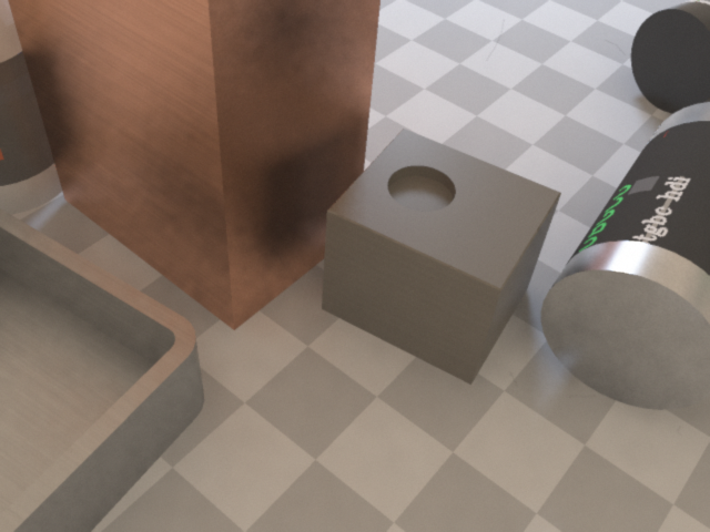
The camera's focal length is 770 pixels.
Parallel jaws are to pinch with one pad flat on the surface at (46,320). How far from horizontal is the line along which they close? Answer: About 90 deg
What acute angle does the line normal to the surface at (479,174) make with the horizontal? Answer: About 90 deg
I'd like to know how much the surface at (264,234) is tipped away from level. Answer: About 90 deg
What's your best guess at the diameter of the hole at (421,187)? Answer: About 2.3 centimeters
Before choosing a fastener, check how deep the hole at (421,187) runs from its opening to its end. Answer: About 0.5 centimeters
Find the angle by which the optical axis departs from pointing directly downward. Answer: About 42 deg
